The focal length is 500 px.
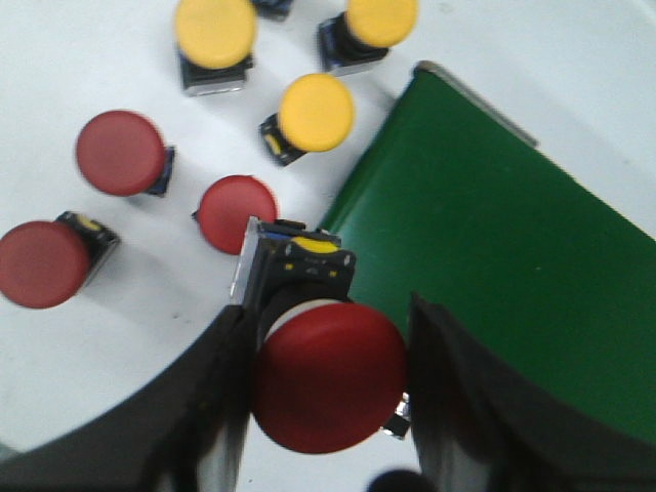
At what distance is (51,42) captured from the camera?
0.289m

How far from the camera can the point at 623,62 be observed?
15.00 inches

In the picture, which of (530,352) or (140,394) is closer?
(140,394)

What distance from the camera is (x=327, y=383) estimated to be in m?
0.115

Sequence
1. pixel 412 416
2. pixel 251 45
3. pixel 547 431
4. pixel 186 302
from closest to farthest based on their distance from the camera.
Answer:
1. pixel 547 431
2. pixel 412 416
3. pixel 251 45
4. pixel 186 302

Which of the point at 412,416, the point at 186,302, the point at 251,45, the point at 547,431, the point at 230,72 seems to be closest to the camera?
the point at 547,431

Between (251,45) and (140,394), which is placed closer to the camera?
(140,394)

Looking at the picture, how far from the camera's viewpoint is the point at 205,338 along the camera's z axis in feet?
0.335

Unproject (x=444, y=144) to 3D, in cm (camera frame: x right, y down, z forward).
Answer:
(6.2, -4.3, 27.0)

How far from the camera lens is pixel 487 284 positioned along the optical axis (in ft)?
0.915

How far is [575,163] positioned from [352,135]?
17.2 cm

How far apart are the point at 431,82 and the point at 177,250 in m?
0.177

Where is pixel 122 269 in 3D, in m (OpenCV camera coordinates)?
(-0.123, 0.027, 0.300)

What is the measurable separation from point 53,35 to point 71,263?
0.148 meters

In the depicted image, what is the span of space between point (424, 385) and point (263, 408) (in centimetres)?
3.7

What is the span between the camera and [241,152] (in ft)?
1.035

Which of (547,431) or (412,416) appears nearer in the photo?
(547,431)

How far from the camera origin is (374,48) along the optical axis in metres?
0.281

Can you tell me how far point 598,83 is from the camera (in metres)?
0.376

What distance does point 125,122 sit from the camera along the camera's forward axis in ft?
0.750

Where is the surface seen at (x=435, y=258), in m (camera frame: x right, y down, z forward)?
(0.057, 0.019, 0.271)

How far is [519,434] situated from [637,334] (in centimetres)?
28.6

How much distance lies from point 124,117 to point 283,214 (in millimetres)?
120
